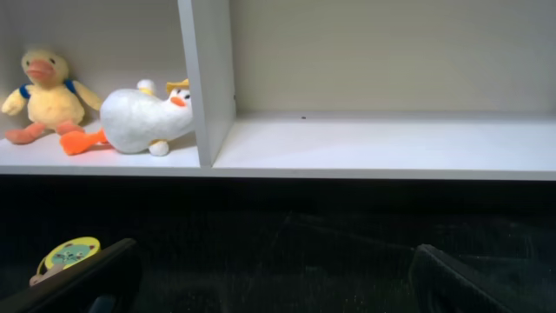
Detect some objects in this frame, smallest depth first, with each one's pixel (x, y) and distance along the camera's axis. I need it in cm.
- yellow toy drum: [73, 251], 30.3 cm
- white plush duck: [133, 121], 32.7 cm
- yellow plush duck: [54, 102], 39.0 cm

